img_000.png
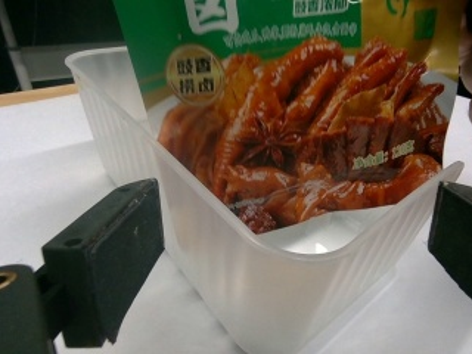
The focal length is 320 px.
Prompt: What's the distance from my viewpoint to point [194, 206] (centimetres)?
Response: 13.6 centimeters

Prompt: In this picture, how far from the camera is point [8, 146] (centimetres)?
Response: 31.9 centimeters

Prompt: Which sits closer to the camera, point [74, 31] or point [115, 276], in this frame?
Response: point [115, 276]

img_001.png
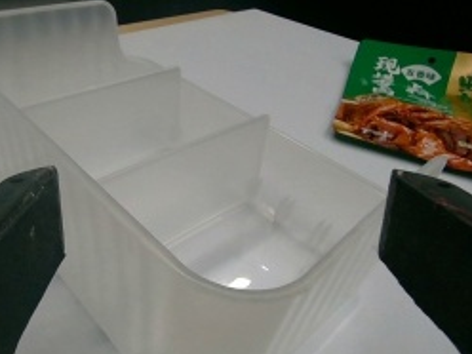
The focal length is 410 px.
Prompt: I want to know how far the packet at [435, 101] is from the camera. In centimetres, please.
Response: 43.1 centimeters

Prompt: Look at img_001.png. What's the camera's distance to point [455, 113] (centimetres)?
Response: 42.4 centimeters

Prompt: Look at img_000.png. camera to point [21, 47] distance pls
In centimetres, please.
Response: 139.9 centimeters

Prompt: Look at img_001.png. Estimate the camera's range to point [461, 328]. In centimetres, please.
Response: 8.3 centimeters

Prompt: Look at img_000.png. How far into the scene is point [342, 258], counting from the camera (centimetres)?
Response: 11.2 centimeters

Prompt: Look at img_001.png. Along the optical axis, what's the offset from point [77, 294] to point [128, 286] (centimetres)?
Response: -5.8 centimeters

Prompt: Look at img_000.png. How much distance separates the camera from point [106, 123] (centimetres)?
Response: 20.9 centimeters

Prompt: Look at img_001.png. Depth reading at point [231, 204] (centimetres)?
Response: 26.5 centimeters

